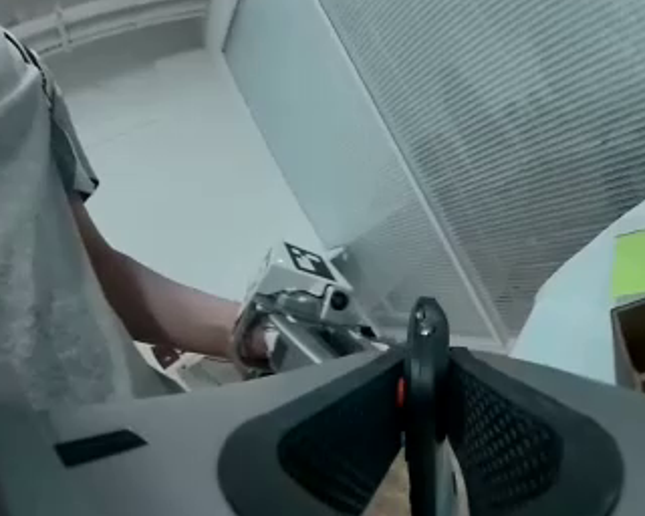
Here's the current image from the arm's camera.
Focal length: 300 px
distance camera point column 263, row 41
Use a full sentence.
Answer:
Point column 263, row 41 has a depth from the camera of 1503 mm.
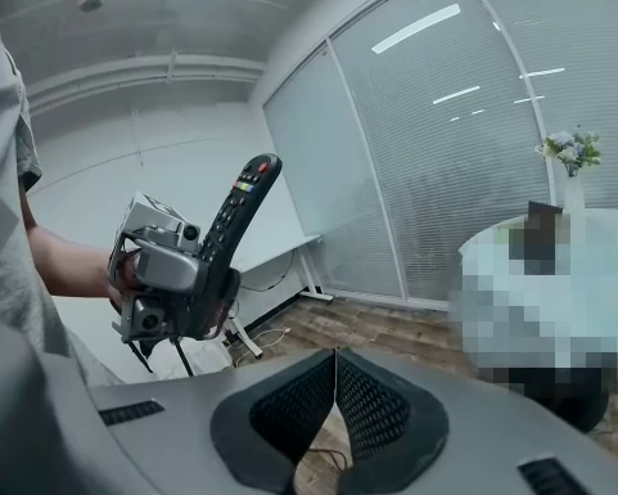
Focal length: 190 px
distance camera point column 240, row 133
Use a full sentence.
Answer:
Point column 240, row 133 has a depth from the camera of 2036 mm.
